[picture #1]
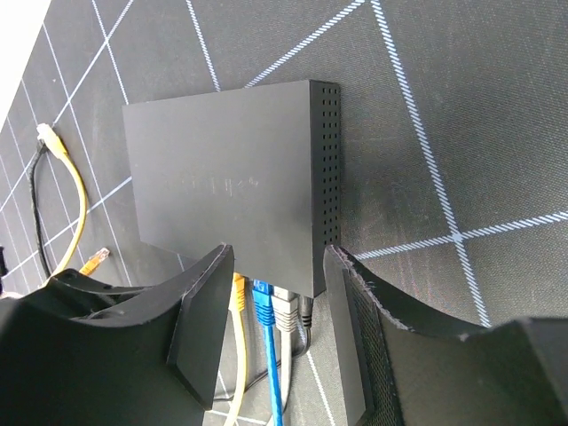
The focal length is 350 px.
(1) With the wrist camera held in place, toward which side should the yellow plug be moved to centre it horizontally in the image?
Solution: right
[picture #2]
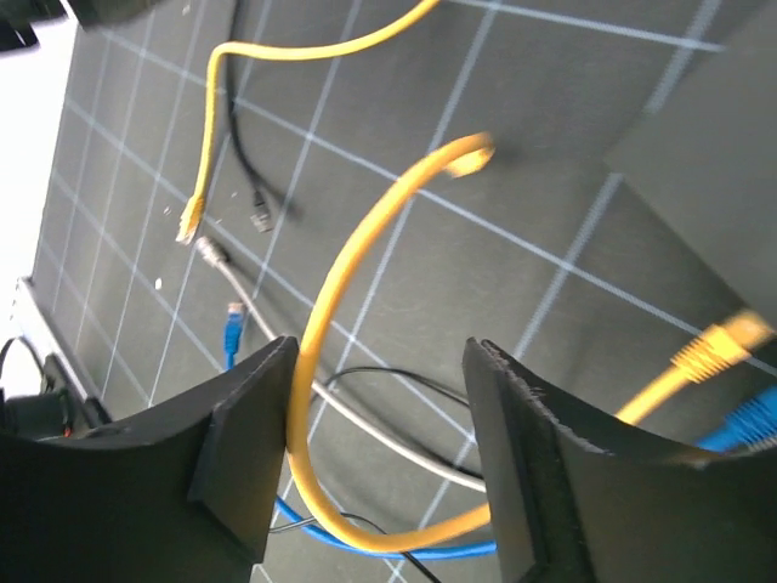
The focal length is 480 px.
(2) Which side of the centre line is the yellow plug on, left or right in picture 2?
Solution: right
